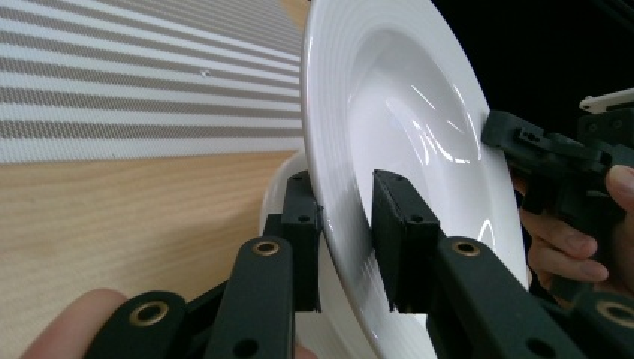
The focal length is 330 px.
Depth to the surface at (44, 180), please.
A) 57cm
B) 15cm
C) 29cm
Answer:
B) 15cm
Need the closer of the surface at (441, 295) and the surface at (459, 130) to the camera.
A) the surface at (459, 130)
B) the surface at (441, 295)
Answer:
B) the surface at (441, 295)
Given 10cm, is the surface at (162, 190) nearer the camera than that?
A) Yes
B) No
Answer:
B) No
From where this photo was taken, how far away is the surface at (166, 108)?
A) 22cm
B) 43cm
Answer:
A) 22cm
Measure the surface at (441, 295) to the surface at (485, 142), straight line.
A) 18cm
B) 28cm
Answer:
A) 18cm
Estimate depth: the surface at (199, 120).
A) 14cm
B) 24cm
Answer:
B) 24cm
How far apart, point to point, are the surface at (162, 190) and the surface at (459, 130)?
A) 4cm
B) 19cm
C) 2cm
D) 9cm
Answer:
B) 19cm
